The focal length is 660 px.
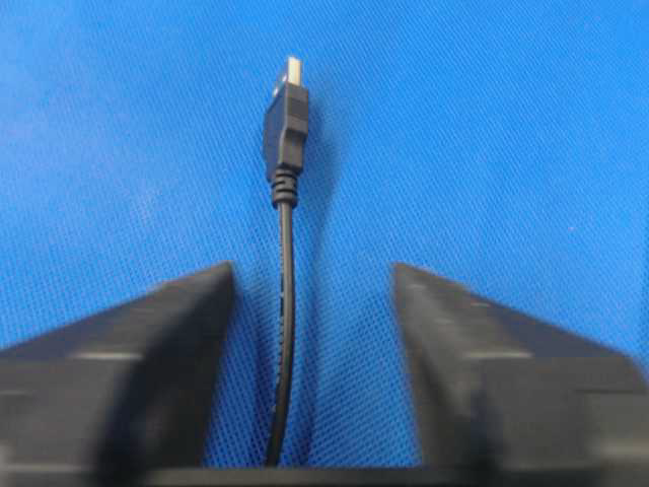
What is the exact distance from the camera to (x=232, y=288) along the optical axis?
6.06 inches

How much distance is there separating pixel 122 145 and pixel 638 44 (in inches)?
6.52

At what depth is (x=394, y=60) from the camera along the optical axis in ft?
0.672

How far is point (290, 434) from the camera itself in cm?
15.0

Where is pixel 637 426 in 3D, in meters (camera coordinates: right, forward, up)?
(0.038, 0.079, -0.021)

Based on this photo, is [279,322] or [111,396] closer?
[111,396]

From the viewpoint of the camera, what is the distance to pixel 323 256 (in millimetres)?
172

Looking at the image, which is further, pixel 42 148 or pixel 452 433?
pixel 42 148

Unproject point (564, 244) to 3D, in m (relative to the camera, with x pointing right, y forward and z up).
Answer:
(0.066, 0.177, 0.002)

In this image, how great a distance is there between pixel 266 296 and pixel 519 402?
0.092m

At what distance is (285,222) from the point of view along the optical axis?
0.157m

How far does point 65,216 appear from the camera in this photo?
173 mm

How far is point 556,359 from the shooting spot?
0.094m

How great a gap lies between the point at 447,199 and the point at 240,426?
0.082 meters

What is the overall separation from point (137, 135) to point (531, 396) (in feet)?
0.458

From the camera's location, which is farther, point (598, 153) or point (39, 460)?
point (598, 153)

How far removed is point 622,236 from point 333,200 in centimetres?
7.9

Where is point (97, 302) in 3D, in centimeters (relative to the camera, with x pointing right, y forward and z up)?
(-5.5, 16.2, -1.2)

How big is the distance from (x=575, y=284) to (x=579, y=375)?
0.090 m

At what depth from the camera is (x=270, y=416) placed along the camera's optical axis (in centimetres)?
15.2

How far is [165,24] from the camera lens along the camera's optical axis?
20.7 centimetres

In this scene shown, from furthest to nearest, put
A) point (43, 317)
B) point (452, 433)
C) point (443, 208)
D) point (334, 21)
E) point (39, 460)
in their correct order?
point (334, 21) → point (443, 208) → point (43, 317) → point (452, 433) → point (39, 460)

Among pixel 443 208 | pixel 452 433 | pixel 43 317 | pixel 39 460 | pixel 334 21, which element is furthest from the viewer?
pixel 334 21
